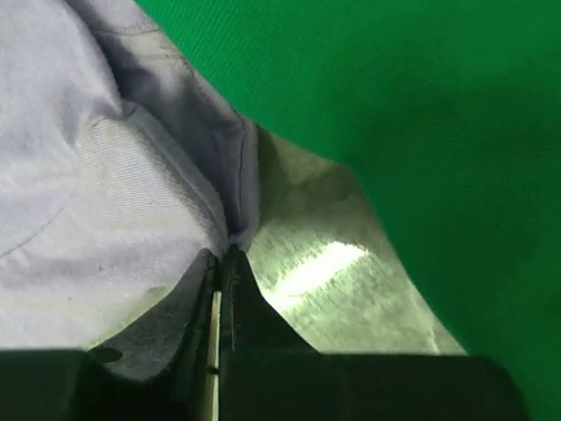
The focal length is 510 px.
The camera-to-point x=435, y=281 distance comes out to 4 in.
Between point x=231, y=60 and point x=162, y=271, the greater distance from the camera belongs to point x=162, y=271.
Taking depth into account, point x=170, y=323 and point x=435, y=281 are 2 in apart.
